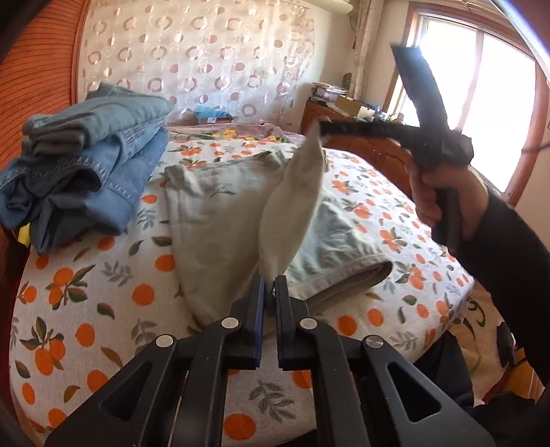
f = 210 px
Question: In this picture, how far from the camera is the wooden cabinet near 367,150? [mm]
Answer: 1470

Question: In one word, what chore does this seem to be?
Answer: Folding

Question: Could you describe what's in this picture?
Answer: A grey garment lies on a white cover with orange dots and leaf prints, next to a stack of folded blue and grey clothes, while black gripper jaws reach in from below and a person's hand holds another black gripper at the right, in a room with a bright window.

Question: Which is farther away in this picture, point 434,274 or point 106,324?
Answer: point 434,274

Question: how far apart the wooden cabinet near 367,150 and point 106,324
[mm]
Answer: 1773

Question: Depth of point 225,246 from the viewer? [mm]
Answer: 197

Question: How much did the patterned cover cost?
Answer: Can't tell from the photo.

